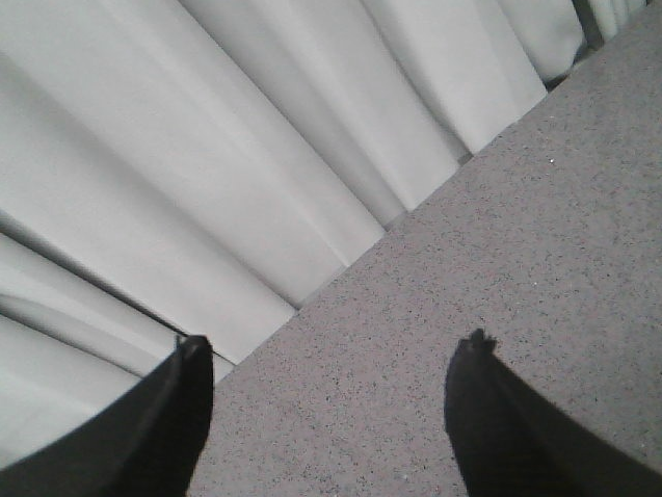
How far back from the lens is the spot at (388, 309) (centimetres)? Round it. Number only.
61
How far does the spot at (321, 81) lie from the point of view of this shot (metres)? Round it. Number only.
0.53
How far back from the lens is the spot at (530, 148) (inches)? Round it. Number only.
25
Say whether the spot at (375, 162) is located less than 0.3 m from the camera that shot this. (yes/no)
no
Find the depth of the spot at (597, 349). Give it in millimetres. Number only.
466
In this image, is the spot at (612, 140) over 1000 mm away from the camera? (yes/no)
no
